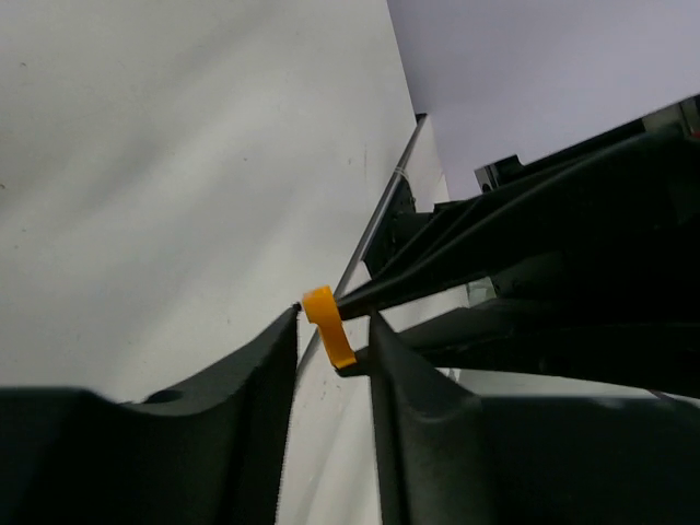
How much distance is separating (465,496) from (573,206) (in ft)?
0.313

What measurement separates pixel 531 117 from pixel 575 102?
7.1 cm

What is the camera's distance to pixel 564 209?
111mm

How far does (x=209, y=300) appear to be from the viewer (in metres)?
0.329

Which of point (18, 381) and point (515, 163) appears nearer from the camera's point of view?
point (515, 163)

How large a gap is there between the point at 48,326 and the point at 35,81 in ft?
0.422

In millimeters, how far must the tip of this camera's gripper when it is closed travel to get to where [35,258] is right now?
174

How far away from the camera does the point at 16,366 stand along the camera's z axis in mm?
214

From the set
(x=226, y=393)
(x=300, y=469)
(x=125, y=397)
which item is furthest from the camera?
(x=300, y=469)

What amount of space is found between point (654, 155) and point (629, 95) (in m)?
0.716

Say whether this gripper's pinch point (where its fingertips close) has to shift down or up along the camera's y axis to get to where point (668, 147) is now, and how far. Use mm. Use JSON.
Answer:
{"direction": "up", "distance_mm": 44}

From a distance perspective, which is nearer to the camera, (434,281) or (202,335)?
(434,281)

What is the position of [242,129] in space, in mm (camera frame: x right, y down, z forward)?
(-90, -115, 361)

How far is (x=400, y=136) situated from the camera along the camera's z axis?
27.27 inches

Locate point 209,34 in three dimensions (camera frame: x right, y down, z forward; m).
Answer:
(-0.107, -0.177, 0.326)

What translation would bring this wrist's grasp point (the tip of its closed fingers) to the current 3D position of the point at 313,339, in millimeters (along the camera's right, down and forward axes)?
(-32, 62, 312)

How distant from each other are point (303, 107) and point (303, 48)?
0.202 feet

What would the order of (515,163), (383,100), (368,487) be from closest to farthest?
(515,163) < (368,487) < (383,100)

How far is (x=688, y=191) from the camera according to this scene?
0.093 m

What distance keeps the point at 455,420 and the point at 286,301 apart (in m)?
0.387

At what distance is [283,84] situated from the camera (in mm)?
410

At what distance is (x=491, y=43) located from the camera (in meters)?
0.671

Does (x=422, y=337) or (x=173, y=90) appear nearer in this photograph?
(x=422, y=337)

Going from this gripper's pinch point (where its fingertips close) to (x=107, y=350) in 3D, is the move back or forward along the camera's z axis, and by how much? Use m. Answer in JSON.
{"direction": "forward", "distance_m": 0.107}

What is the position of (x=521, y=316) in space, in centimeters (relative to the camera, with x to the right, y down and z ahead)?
(5.4, 1.6, 13.4)

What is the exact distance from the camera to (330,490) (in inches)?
19.64

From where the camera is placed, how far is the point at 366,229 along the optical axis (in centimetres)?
58.2
